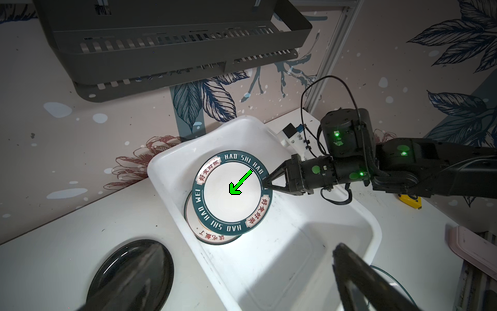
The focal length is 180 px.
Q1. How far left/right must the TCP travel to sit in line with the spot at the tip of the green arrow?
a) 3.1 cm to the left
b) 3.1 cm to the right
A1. a

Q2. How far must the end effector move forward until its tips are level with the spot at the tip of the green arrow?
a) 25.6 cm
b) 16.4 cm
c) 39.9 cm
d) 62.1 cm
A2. a

